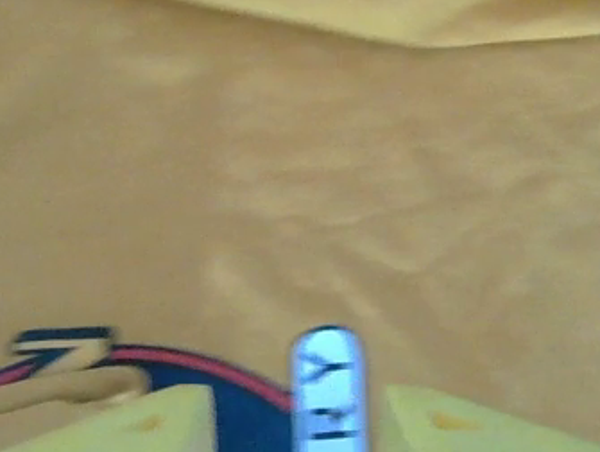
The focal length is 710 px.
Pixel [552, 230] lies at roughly 21.2 centimeters from the camera.
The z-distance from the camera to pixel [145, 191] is 18.6 centimeters.
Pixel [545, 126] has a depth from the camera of 21.3 centimeters.
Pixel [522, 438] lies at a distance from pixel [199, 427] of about 3.3 centimeters.
